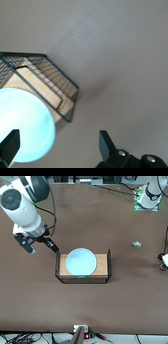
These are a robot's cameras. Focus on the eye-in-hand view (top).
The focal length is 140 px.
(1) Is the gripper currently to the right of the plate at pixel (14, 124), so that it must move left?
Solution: Yes
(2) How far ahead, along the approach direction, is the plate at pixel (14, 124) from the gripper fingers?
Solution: About 5.4 in
